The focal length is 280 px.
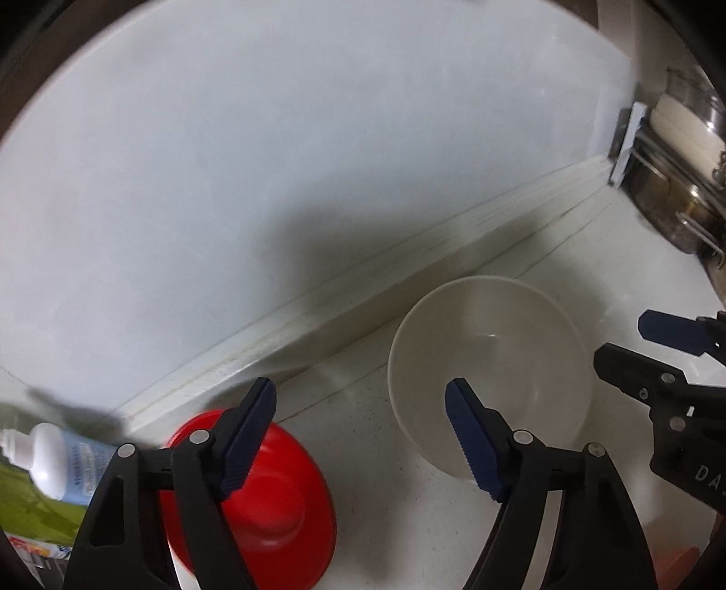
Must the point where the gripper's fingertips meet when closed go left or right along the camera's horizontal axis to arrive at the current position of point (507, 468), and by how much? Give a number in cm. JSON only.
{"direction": "right", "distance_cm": 4.3}

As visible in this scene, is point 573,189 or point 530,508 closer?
point 530,508

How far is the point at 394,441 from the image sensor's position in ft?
0.580

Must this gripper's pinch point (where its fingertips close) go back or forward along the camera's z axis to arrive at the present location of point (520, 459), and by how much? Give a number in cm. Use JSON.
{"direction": "back", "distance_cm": 6.9}

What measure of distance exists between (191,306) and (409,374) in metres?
0.133

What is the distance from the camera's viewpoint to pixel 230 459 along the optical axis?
6.7 centimetres

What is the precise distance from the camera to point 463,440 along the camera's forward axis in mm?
86

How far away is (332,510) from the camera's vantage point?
0.348 feet

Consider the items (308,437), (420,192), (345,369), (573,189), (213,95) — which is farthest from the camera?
(573,189)

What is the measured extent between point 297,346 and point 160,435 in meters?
0.162

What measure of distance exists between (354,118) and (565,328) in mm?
176

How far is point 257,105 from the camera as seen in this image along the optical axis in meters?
0.084

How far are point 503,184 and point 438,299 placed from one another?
4.90 inches

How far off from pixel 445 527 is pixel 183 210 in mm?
234

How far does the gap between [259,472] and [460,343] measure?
0.171 m

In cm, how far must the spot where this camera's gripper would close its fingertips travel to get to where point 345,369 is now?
8.3

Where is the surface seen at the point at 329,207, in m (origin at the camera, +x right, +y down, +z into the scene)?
(-0.016, -0.054, 0.141)

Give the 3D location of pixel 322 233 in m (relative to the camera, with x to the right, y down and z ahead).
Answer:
(-0.021, -0.042, 0.152)

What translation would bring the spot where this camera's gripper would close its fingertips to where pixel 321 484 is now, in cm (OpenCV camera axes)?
(-1.8, 4.9, -1.8)

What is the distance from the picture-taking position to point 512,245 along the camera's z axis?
246 mm

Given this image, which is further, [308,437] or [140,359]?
[308,437]

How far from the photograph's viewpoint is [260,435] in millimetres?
90

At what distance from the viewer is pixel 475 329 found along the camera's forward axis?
195mm

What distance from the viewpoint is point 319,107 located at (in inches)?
3.83

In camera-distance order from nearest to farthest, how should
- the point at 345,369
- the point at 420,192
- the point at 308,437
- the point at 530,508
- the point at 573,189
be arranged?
the point at 530,508
the point at 420,192
the point at 308,437
the point at 345,369
the point at 573,189

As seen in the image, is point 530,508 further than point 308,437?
No

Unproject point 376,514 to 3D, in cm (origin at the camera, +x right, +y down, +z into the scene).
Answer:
(1.1, 13.8, 14.9)
